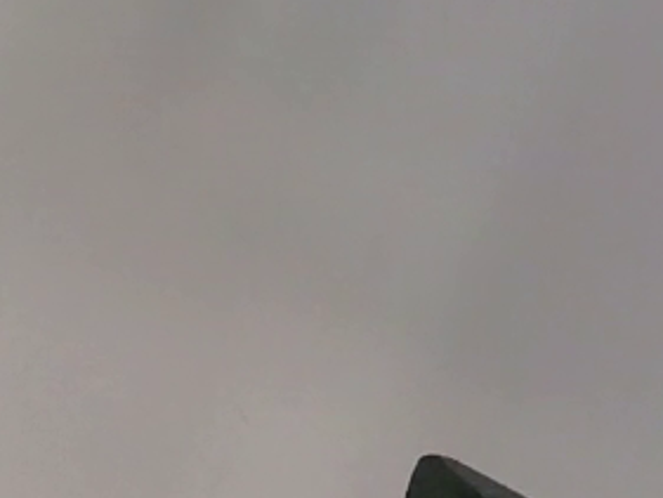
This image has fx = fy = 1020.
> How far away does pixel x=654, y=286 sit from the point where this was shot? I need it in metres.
Looks like 0.366 metres.
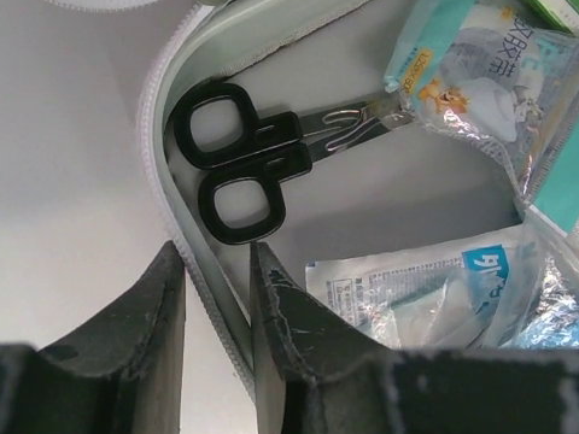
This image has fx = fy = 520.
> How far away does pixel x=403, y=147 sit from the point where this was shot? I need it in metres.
Looks like 0.215 metres.
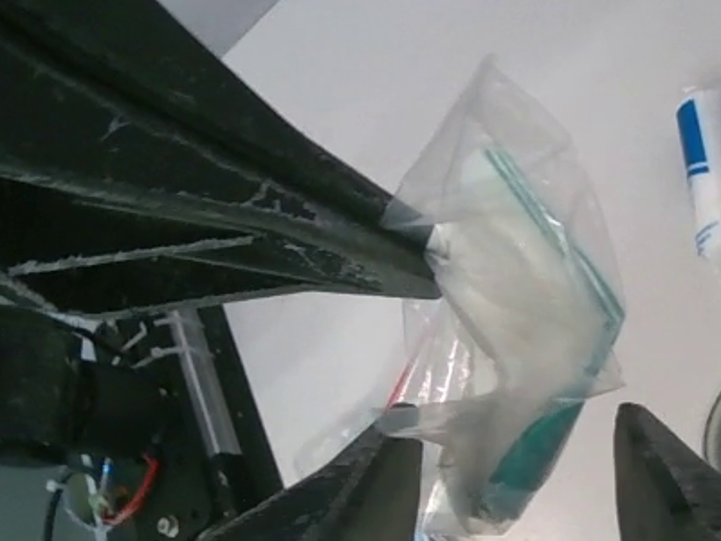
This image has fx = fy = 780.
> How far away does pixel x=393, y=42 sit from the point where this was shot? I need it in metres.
Looks like 0.550 metres.
